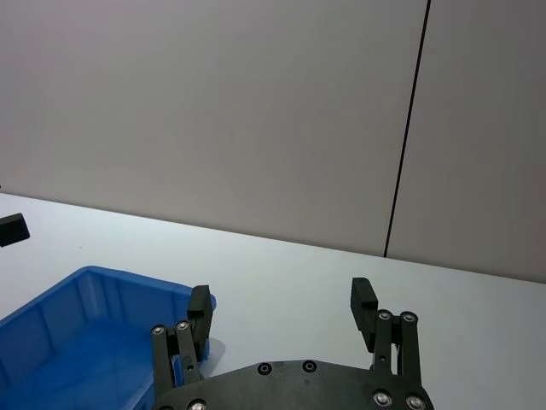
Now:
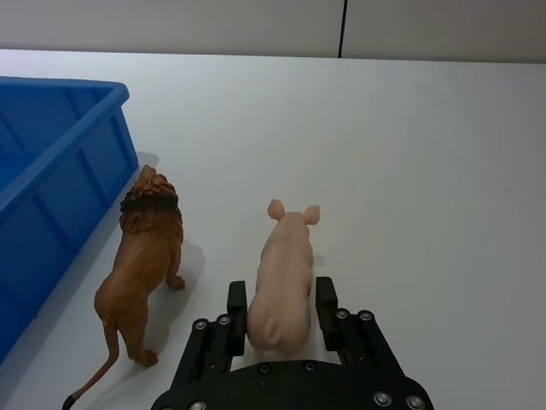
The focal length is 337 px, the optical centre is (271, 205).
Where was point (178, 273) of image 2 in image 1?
out of view
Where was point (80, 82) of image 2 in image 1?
[183, 288]
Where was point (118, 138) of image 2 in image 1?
hidden
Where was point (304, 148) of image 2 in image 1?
[347, 355]
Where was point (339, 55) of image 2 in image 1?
[385, 254]
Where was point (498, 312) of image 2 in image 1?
out of view
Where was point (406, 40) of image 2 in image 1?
[444, 250]
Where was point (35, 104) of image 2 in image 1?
[147, 296]
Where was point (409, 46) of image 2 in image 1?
[447, 255]
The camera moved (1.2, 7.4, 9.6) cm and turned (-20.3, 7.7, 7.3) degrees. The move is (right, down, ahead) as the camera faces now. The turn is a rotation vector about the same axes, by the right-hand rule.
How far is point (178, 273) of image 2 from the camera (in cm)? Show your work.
Match in image 1: out of view, so can't triangulate
Estimated depth ≈ 22.3 cm
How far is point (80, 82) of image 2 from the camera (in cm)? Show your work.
Match in image 1: (183, 288)
Lens distortion: small
Corrected for the turn = (183, 288) rotated by (20.3, -7.7, -7.3) degrees = (140, 181)
Shift in y = 181 − 82 = 99 px
Pixels from centre = 181 − 205 = -24 px
Depth = (focal length × move down − pixels from centre × move ahead) / shift = (337 × 7.4 − (-24) × 9.6) / 99 = (2493.8 − (-230.4)) / 99 = 2724.2 / 99 = 27.5 cm
